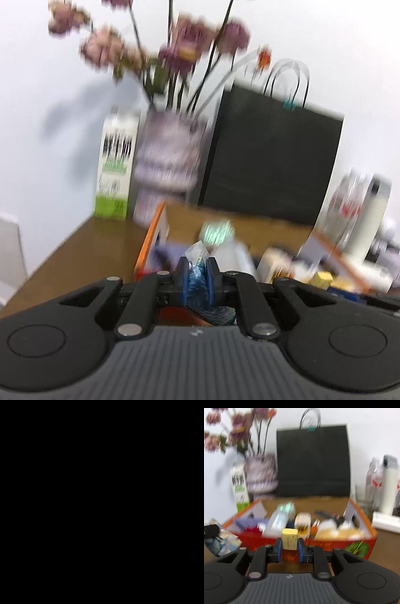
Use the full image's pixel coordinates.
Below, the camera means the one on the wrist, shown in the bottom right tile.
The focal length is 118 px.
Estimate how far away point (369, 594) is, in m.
0.03
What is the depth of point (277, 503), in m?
0.43
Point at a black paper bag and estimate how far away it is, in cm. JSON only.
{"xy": [313, 462], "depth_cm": 36.2}
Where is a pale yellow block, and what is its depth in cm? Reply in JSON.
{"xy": [289, 538], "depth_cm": 12.6}
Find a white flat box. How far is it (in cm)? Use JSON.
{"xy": [390, 524], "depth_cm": 26.1}
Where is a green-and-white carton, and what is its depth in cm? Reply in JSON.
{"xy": [239, 490], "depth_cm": 48.2}
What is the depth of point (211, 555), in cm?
25.2
